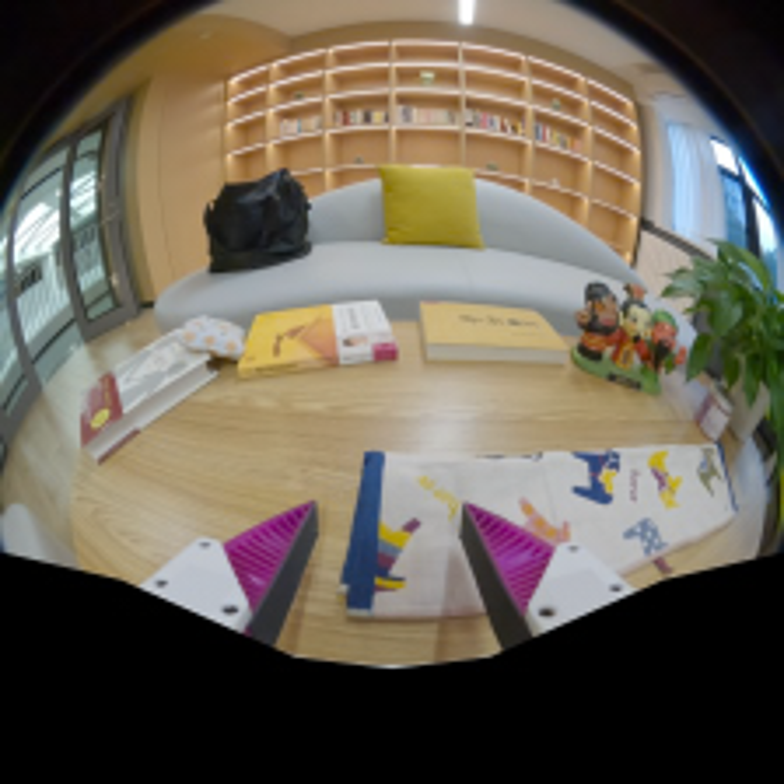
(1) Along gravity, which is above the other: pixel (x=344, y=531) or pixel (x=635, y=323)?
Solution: Pixel (x=635, y=323) is higher.
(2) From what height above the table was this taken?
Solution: It's 21.6cm up.
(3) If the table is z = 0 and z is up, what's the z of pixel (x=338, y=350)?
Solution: Its height is 1.7cm.
